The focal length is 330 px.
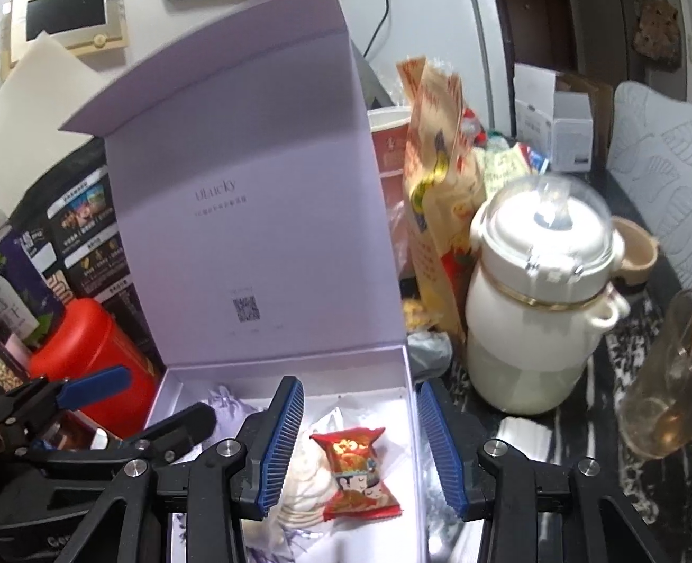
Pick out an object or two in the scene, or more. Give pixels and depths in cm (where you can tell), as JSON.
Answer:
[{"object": "red snack packet", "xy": [358, 471], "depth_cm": 17.6}, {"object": "tall snack bag", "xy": [437, 212], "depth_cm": 18.3}, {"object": "clear dome", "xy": [573, 205]}]

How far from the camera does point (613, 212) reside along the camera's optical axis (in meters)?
0.371

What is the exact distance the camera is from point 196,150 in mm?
204

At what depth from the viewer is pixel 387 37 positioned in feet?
2.045

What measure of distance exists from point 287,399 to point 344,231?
0.128 meters

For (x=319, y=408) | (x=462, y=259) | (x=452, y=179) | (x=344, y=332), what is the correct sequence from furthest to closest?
1. (x=319, y=408)
2. (x=344, y=332)
3. (x=462, y=259)
4. (x=452, y=179)

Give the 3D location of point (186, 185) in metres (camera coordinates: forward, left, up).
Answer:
(0.213, 0.118, 0.072)

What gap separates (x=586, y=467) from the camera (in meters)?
0.057

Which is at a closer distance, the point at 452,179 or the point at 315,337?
the point at 452,179

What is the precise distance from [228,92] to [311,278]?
0.145 metres

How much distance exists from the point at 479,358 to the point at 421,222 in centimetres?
10.0

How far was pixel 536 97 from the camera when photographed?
466 millimetres

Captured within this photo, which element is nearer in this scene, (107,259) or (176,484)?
(176,484)

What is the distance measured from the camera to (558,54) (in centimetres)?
218.3

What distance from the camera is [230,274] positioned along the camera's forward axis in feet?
0.747

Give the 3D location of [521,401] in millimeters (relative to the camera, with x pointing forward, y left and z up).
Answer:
(192, -122, -83)

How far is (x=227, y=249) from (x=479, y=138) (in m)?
0.475

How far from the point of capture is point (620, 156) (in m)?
0.427
